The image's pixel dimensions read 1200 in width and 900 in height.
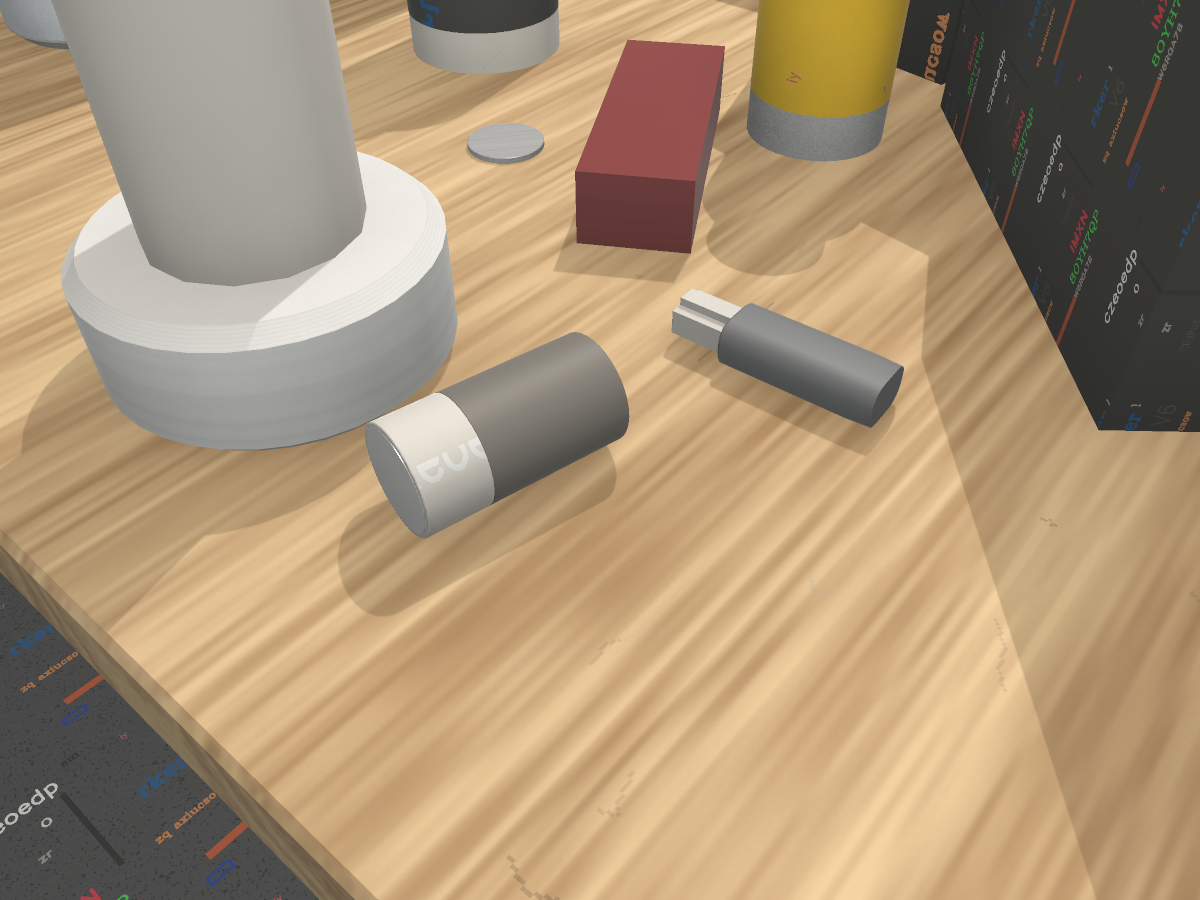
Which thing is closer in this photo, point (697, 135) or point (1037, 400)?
point (1037, 400)

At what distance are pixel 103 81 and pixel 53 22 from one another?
0.247m

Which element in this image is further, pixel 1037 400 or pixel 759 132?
pixel 759 132

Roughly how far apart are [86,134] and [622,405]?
24.2cm

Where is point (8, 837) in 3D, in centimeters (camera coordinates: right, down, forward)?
(-48.5, 31.8, 82.4)

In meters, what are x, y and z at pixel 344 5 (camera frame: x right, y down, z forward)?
(-0.109, -0.189, 0.429)

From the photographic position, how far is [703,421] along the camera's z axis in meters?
0.235

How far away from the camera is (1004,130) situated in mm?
293

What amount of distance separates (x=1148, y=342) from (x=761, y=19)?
16.4cm

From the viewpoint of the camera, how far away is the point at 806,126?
0.320 metres

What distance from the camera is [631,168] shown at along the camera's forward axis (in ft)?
0.908

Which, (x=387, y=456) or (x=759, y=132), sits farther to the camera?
(x=759, y=132)

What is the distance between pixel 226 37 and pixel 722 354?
4.99 inches

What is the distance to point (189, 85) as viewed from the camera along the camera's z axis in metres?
0.185

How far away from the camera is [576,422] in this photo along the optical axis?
20.8cm

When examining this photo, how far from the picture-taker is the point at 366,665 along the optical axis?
0.611ft

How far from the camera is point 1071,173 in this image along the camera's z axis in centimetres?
24.8
